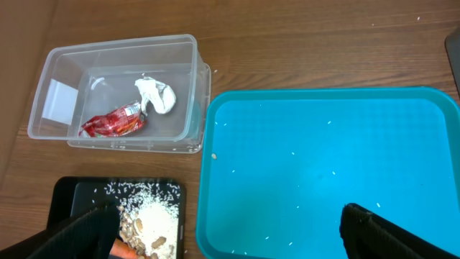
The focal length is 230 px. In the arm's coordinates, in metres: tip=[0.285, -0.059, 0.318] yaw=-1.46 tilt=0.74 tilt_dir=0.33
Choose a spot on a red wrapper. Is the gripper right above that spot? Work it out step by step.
Red wrapper: at (116, 124)
Going straight down, the gripper lands at: (265, 198)
Gap right in the image ≈ -0.295 m
Gap up in the image ≈ 0.141 m
Image right, in the arm's axes = (cos(yaw), sin(yaw)) = (cos(-1.46), sin(-1.46)) = (0.111, -0.994)
Image up, in the arm's axes = (-sin(yaw), cos(yaw)) = (0.994, 0.111)
Move = gap right × image right + gap up × image up = -0.295 × (0.111, -0.994) + 0.141 × (0.994, 0.111) = (0.107, 0.309) m
Target = tip + move = (0.285, -0.059) + (0.107, 0.309) = (0.392, 0.250) m
Length of the move = √(0.107² + 0.309²) = 0.327 m
Lined up (within 0.02 m)? 0.327 ≥ 0.02, so no
